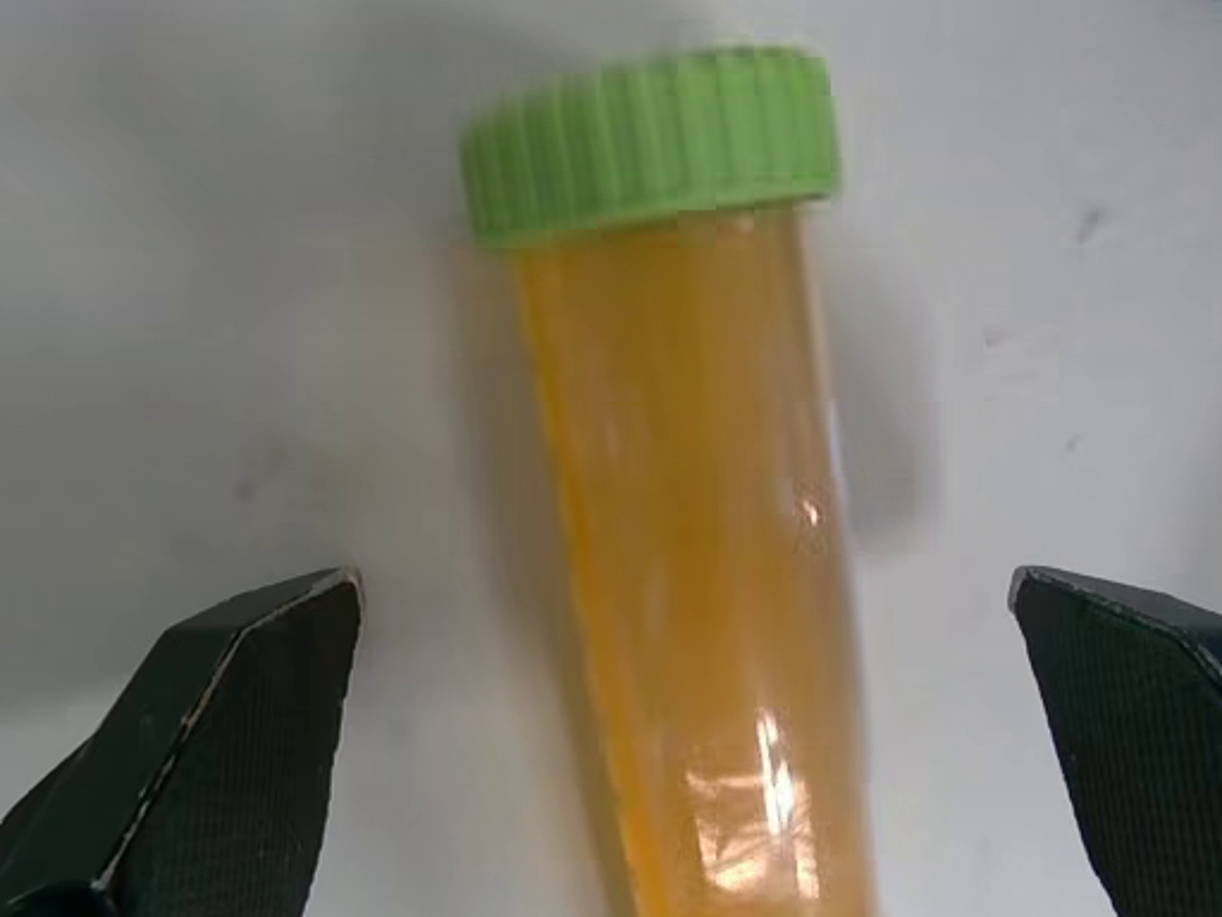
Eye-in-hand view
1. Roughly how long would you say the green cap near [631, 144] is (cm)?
3.4 cm end to end.
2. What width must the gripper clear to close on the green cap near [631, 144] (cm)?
Just about 1.2 cm.
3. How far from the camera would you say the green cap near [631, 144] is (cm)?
Estimated at 7.9 cm.
